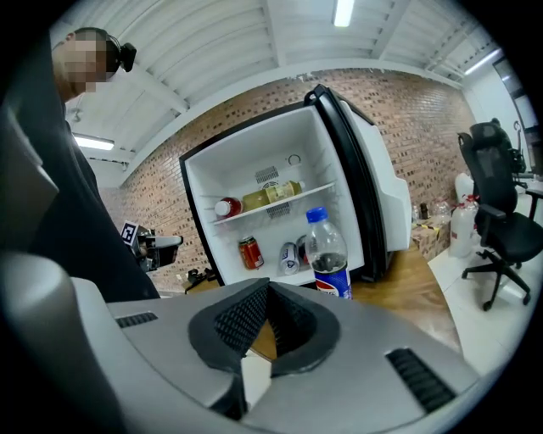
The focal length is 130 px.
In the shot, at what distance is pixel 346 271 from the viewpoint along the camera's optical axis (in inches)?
7.25

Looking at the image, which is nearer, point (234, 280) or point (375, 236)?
point (375, 236)

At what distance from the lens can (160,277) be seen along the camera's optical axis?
1751 mm

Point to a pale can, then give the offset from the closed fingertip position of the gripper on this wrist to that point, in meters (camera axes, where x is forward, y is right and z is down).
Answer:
[288, 257], offset (0.258, 0.059, 0.074)

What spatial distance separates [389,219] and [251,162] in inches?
19.44

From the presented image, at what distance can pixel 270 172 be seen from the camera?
505 mm

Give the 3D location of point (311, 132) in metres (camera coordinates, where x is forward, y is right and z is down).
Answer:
(0.336, 0.121, -0.245)

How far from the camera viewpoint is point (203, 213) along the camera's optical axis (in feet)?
1.13

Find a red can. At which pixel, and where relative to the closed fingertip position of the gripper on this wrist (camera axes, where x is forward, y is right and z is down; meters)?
(248,253), offset (0.345, -0.078, 0.091)

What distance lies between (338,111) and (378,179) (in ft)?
0.58

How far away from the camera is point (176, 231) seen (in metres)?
1.60

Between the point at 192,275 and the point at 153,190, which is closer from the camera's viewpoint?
the point at 192,275

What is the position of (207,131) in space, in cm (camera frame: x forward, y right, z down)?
(137.6, -81.8, -105.9)

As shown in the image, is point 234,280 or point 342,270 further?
point 234,280

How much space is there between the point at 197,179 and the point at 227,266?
0.29 m

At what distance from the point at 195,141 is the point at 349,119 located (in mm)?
1833

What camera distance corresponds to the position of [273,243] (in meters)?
0.53

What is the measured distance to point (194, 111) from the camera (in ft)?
4.39

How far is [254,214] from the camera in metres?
0.53
